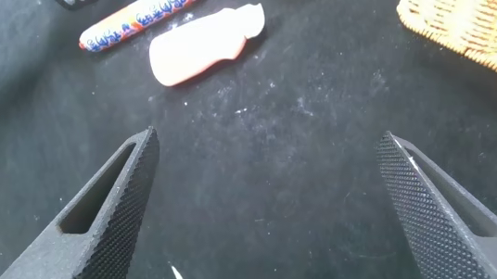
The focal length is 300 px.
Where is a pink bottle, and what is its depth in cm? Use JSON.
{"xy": [205, 42], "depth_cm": 28.4}
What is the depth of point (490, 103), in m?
0.200
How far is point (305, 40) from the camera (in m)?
0.272
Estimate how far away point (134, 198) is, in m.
0.103
